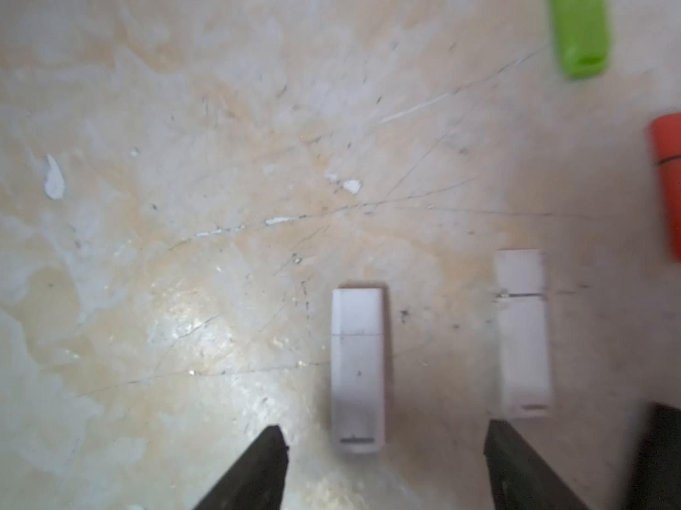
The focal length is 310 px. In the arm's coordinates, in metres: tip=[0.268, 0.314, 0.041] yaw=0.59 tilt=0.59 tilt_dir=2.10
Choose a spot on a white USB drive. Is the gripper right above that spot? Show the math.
White USB drive: at (358, 370)
Spot straight below the gripper: (382, 421)
Gap right in the picture ≈ -0.009 m
Gap up in the picture ≈ 0.018 m
Picture right, in the arm's axes = (cos(yaw), sin(yaw)) = (cos(0.59), sin(0.59)) = (0.831, 0.556)
Picture up, in the arm's axes = (-sin(yaw), cos(yaw)) = (-0.556, 0.831)
Move = gap right × picture right + gap up × picture up = -0.009 × (0.831, 0.556) + 0.018 × (-0.556, 0.831) = (-0.017, 0.010) m
New position = tip + move = (0.268, 0.314) + (-0.017, 0.010) = (0.251, 0.324) m
Length of the move = √((-0.017)² + 0.010²) = 0.01972 m
Lined up (within 0.02 m)? 0.01972 < 0.02, so yes
